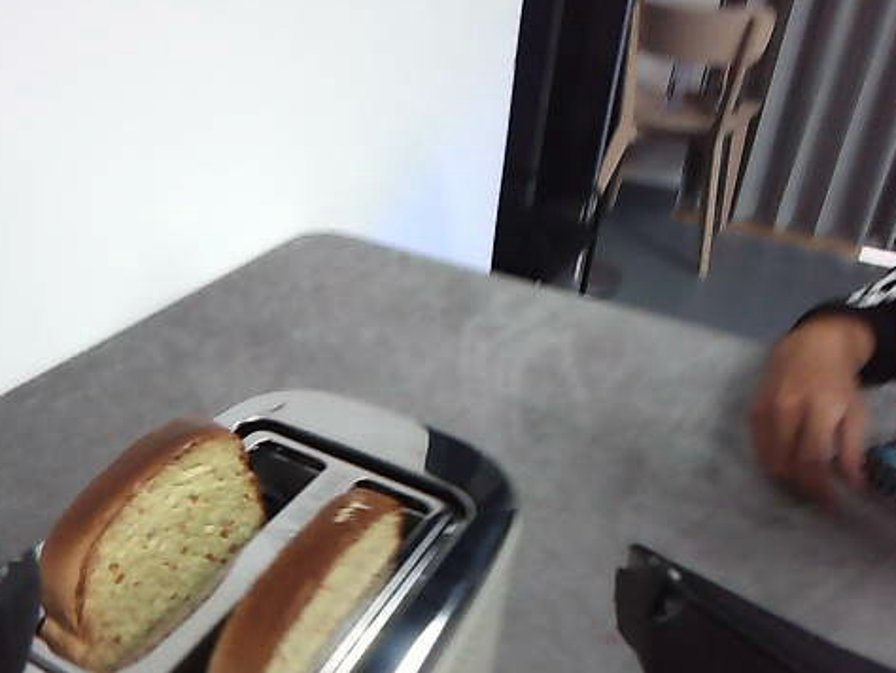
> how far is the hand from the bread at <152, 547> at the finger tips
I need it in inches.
~8.1 inches
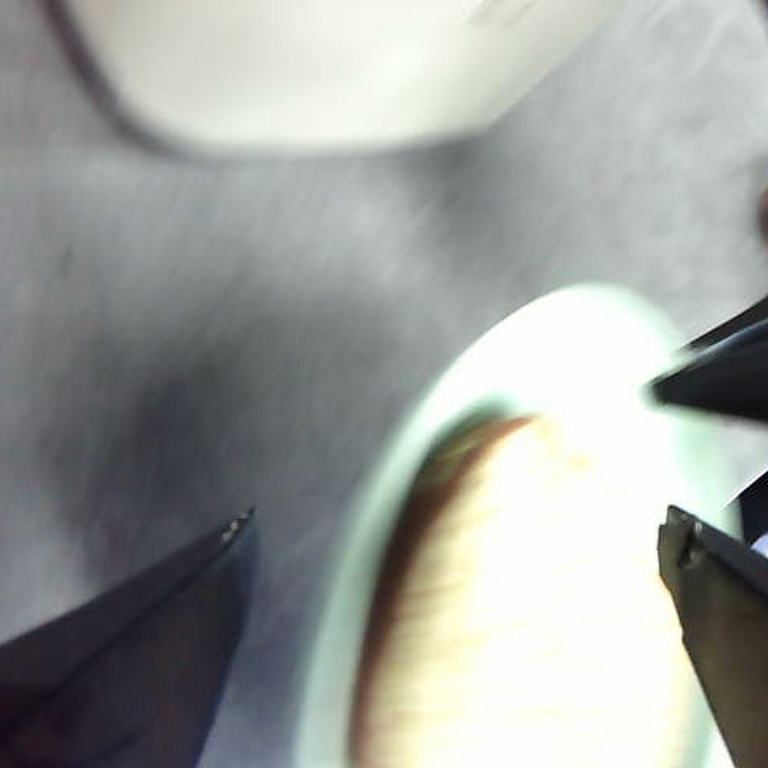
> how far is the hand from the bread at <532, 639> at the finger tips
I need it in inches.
~1.6 inches
